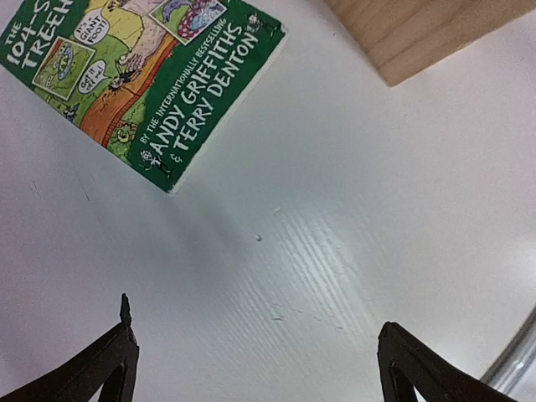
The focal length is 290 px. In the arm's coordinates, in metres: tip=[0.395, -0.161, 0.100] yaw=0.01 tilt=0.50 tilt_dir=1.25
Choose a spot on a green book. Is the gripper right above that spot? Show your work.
Green book: pixel (146, 74)
Where the gripper would land: (235, 276)
Error right in the image: about -0.059 m
Error up in the image: about 0.131 m
Image right, in the arm's axes = (cos(yaw), sin(yaw)) = (cos(0.01), sin(0.01)) = (1.000, 0.010)
Image up, in the arm's axes = (-sin(yaw), cos(yaw)) = (-0.010, 1.000)
Move = error right * image right + error up * image up = -0.059 * (1.000, 0.010) + 0.131 * (-0.010, 1.000) = (-0.060, 0.130) m
Target = tip + move = (0.395, -0.161) + (-0.060, 0.130) = (0.335, -0.031) m
Distance to move = sqrt((-0.060)^2 + 0.130^2) = 0.143 m
Lined up (within 0.02 m)? 0.143 >= 0.02, so no
